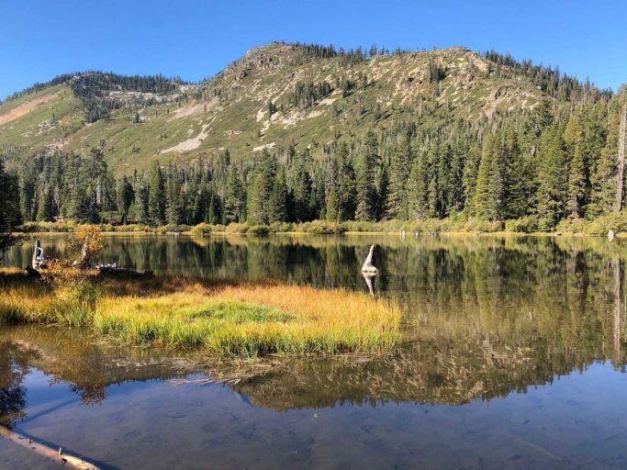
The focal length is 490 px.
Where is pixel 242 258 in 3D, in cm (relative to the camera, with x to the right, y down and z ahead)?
(-750, 250, 5267)

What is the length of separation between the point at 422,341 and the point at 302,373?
516 centimetres

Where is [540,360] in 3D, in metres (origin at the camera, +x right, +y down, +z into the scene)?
(6.63, 3.67, 14.33)

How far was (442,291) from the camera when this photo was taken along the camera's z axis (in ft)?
91.1

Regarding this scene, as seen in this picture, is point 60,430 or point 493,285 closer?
point 60,430

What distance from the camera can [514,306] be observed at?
75.6 ft

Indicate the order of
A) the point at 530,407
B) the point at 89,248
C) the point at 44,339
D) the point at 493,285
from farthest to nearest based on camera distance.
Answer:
the point at 493,285 → the point at 89,248 → the point at 44,339 → the point at 530,407

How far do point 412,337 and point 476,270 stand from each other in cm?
2265

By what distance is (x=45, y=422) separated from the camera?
9.89 m

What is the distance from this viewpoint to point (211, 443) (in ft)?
29.6

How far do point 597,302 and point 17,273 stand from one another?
29.2 meters

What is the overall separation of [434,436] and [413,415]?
1067 mm

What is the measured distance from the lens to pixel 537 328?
60.4 ft

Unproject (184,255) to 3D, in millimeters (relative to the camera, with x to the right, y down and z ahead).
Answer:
(-14873, 2389, 57118)

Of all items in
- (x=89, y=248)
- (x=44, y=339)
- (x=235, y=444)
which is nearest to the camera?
(x=235, y=444)

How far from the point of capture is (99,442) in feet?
29.6

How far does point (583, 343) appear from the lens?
16.1 meters

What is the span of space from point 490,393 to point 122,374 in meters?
9.33

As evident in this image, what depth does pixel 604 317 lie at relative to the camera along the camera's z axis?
2019 cm

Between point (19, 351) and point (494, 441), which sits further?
point (19, 351)

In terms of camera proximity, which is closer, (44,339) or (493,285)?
(44,339)

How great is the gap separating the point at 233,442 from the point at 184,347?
6969mm

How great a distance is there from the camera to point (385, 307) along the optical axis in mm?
20808
